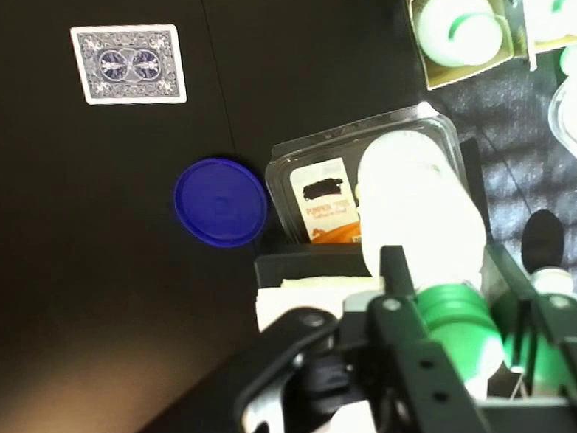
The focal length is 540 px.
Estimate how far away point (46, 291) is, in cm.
56.6
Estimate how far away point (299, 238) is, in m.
0.51
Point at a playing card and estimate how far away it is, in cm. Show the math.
Position in the image: (128, 54)
Edges: (78, 66), (181, 63)
Span in the image = sqrt((181 - 78)**2 + (66 - 63)**2) = 103 px
True span ~ 9.0 cm
Depth = focal length * true span / span in the image = 540 * 9.0 / 103 = 47.2 cm
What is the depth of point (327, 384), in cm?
11.9
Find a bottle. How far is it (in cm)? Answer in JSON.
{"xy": [459, 32], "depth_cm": 27.9}
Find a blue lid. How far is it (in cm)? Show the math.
Position in the image: (219, 190)
Edges: (187, 168), (255, 236)
Span in the image = sqrt((255 - 187)**2 + (236 - 168)**2) = 96 px
True span ~ 8.8 cm
Depth = focal length * true span / span in the image = 540 * 8.8 / 96 = 49.5 cm
